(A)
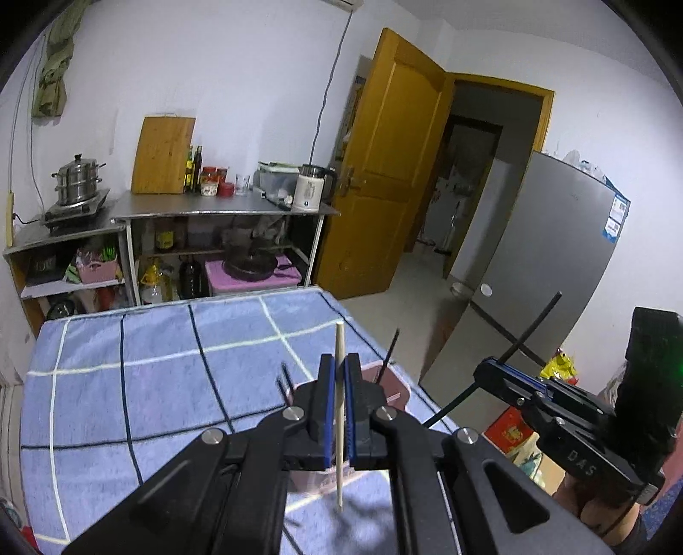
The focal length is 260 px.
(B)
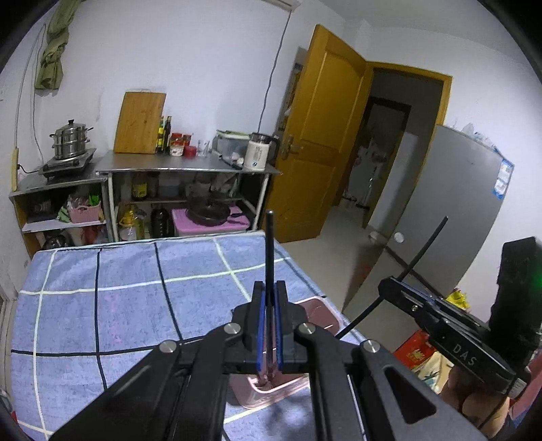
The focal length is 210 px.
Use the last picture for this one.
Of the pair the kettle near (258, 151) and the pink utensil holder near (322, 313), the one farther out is the kettle.
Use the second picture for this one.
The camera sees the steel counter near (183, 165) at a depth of 43.6 in.
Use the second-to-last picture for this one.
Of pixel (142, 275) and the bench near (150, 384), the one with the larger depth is pixel (142, 275).
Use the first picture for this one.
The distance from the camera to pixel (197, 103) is 39.6 in.
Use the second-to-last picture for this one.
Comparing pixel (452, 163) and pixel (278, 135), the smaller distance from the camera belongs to pixel (278, 135).
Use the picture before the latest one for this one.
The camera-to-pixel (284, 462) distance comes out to 2.5 in.
